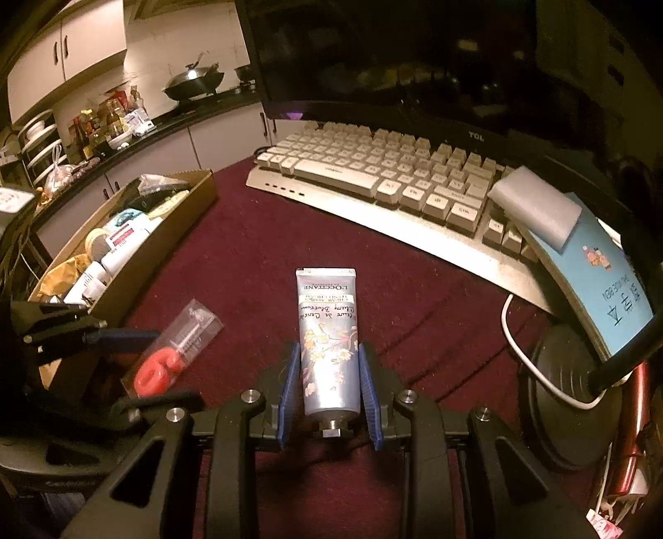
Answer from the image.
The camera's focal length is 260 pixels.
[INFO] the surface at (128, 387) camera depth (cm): 13
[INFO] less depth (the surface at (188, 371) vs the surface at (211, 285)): surface at (188, 371)
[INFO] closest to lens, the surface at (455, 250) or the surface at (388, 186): surface at (455, 250)
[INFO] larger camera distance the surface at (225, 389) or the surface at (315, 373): surface at (225, 389)
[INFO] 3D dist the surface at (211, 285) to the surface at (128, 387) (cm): 11
